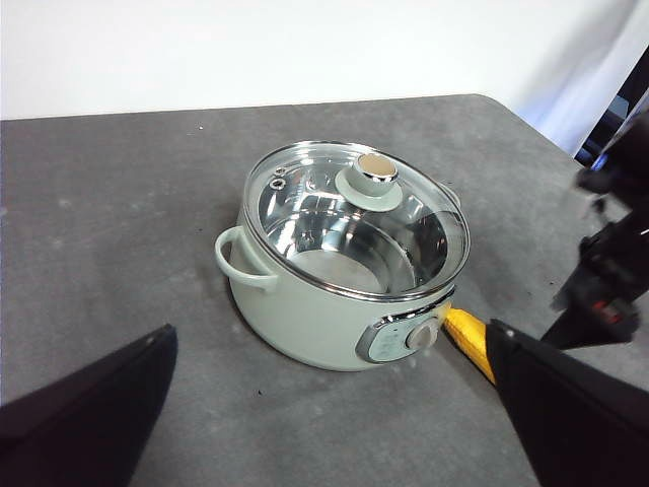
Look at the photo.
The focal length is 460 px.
The camera defines the axes x right, y down, z forward. What's the position of the lid relative to it in cm? Answer: 1.1, -3.8, 55.7
